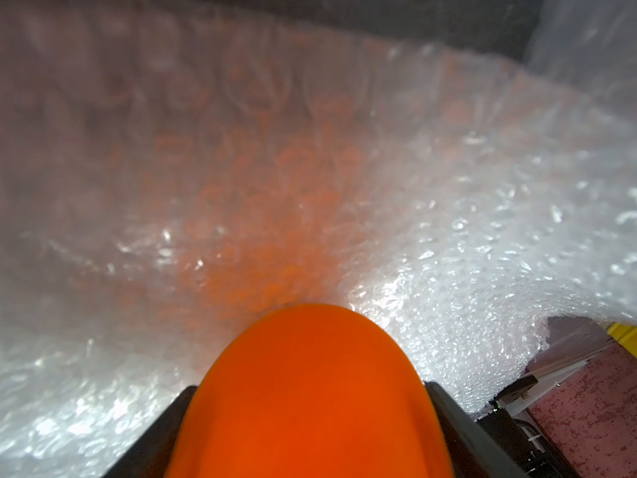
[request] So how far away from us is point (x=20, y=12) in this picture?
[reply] Close to 1.7 in.
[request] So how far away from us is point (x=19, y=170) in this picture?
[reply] Close to 2.2 in.
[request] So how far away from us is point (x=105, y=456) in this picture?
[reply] Close to 4.4 in.
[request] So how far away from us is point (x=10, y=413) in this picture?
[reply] Close to 3.2 in.
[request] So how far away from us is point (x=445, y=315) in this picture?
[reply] Close to 5.3 in.
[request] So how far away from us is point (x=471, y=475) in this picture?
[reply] Close to 2.7 in.
